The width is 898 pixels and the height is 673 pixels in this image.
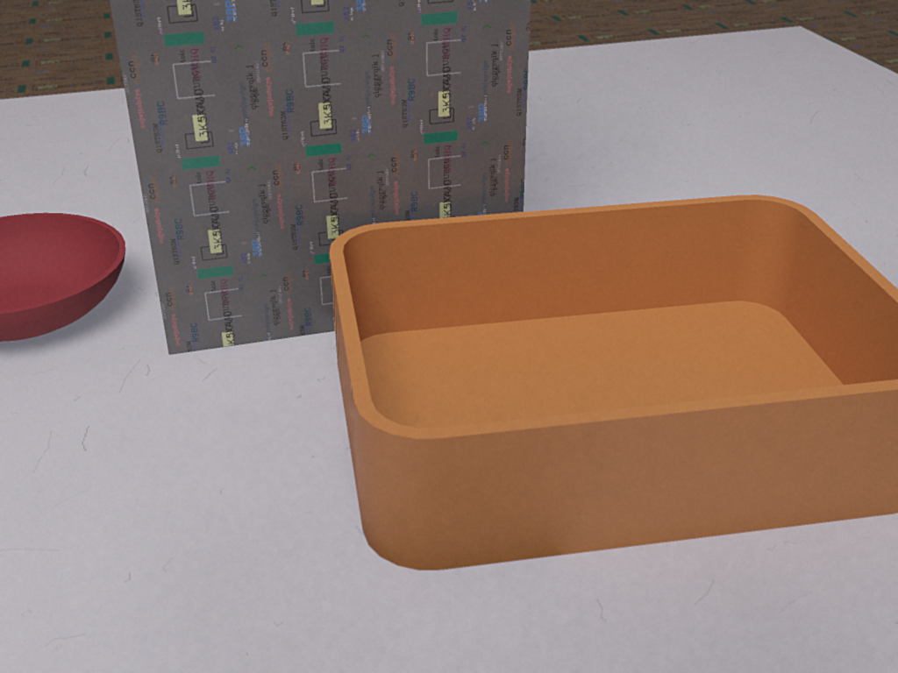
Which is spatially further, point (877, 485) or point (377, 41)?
point (377, 41)

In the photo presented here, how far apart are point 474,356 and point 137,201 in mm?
266

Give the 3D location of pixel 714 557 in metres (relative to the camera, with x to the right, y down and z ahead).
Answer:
(0.094, 0.078, 0.384)

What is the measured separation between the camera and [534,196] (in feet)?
2.133

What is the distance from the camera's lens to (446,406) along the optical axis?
18.09 inches

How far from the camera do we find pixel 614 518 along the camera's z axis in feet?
1.249

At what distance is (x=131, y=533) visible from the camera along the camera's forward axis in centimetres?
39.7

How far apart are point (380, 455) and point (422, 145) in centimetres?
17.4

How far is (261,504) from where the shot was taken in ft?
1.346

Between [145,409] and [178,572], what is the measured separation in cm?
10.5

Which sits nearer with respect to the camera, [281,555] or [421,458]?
[421,458]

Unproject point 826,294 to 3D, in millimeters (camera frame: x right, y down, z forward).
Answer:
(166, -18, 479)

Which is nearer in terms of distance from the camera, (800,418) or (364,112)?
(800,418)

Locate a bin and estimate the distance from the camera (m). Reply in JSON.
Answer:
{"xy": [609, 346], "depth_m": 0.499}

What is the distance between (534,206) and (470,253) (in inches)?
6.01

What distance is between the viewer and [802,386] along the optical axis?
47.0 cm

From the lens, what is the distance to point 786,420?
1.216 ft

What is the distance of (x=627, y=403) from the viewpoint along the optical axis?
1.510ft
